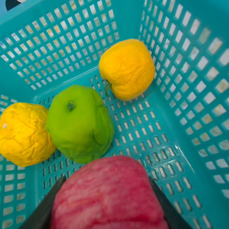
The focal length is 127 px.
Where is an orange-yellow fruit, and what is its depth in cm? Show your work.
Pixel: (128, 69)
Endpoints: (112, 45), (144, 91)
Apparent span = sqrt((144 - 112)**2 + (91 - 45)**2) = 56 px
Actual span ~ 5.9 cm
Depth = focal length * actual span / apparent span = 127 * 5.9 / 56 = 13.4 cm
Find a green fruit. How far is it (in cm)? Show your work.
Pixel: (80, 125)
Endpoints: (52, 140), (107, 109)
Apparent span = sqrt((107 - 52)**2 + (140 - 109)**2) = 63 px
Actual span ~ 5.7 cm
Depth = focal length * actual span / apparent span = 127 * 5.7 / 63 = 11.5 cm
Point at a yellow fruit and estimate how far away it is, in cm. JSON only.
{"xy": [23, 134], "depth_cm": 12.7}
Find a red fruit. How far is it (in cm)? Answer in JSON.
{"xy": [107, 198], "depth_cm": 5.9}
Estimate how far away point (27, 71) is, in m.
0.199
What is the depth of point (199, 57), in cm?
9.6
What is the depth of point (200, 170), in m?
0.123
